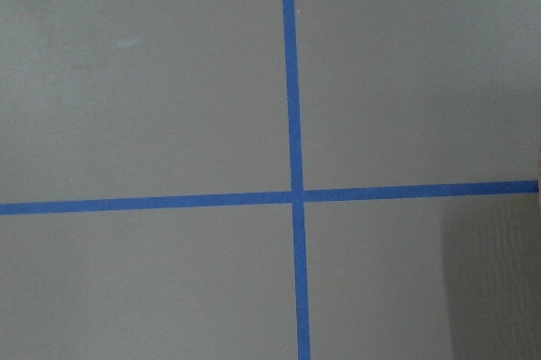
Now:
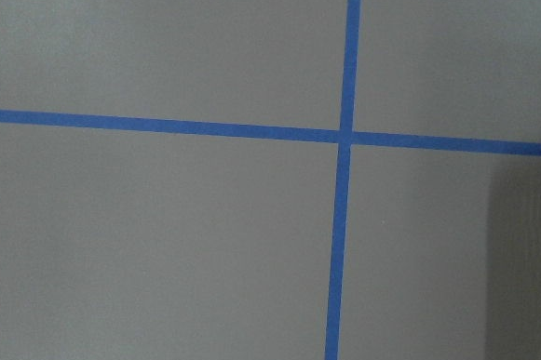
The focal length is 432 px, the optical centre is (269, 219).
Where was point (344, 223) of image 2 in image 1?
[306, 277]
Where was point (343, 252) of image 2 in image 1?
[307, 305]
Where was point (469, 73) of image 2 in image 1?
[407, 124]
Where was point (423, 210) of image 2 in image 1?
[379, 258]
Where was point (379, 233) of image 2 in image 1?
[340, 284]
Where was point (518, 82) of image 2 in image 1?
[454, 127]
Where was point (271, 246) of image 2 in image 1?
[239, 306]
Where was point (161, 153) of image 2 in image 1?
[129, 229]
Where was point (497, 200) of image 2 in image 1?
[449, 241]
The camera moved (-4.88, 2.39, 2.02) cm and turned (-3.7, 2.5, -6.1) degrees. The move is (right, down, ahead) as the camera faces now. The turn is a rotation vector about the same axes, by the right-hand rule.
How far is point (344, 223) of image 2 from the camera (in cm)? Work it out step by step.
In image 1: (306, 277)
Lens distortion: small
Without the rotation = (306, 277) rotated by (3.7, -2.5, 6.1) degrees = (282, 251)
Parallax in x = 282 - 344 = -62 px
Pixels from centre = 282 - 269 = 13 px
Depth = (focal length × move right - pixels from centre × move ahead) / parallax = (432 × (-4.88) - 13 × 2.02) / (-62) = (-2108.16 - 26.26) / (-62) = -2134.42 / (-62) = 34.4 cm
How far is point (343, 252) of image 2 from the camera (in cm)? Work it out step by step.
In image 1: (307, 305)
Lens distortion: small
Without the rotation = (307, 305) rotated by (3.7, -2.5, 6.1) degrees = (280, 279)
Parallax in x = 280 - 343 = -63 px
Pixels from centre = 280 - 269 = 11 px
Depth = (focal length × move right - pixels from centre × move ahead) / parallax = (432 × (-4.88) - 11 × 2.02) / (-63) = (-2108.16 - 22.22) / (-63) = -2130.38 / (-63) = 33.8 cm
